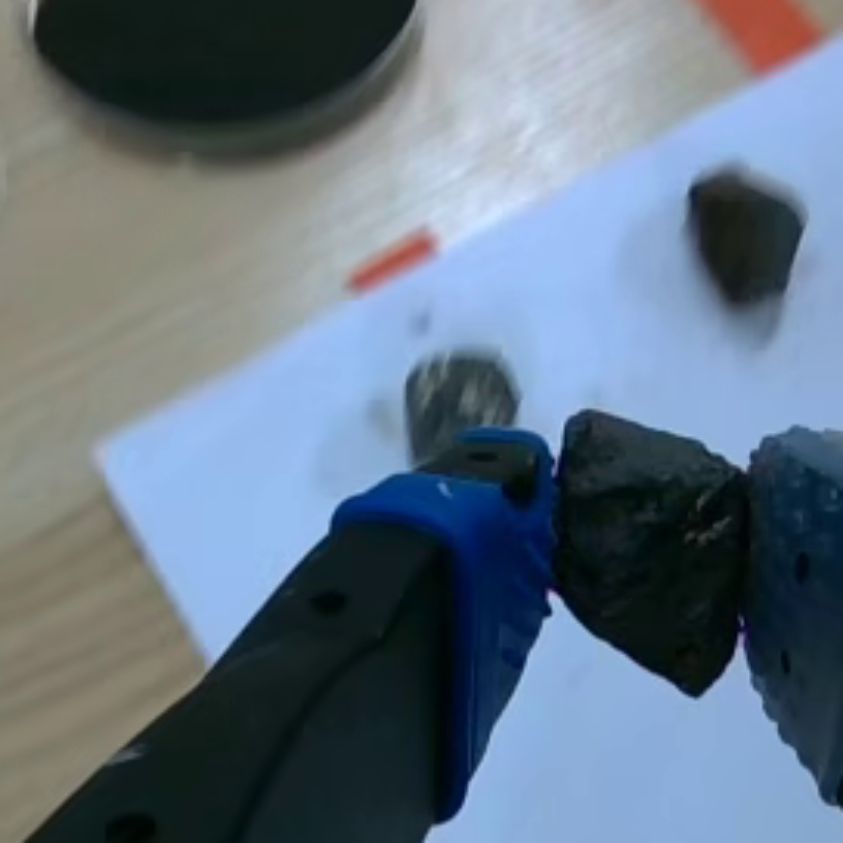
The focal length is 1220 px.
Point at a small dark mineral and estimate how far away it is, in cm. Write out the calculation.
Location: (649, 509)
Opposite edges: (642, 664), (657, 432)
Size in pixels = √((657 - 642)² + (664 - 432)²) = 232 px
Actual size ≈ 2.8 cm
Distance = focal length · actual size / size in pixels = 1220 · 2.8 / 232 = 14.7 cm
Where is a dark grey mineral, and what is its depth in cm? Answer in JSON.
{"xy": [463, 388], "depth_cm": 21.6}
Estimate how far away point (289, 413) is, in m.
0.234
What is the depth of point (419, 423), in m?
0.216
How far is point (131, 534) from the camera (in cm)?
22.5
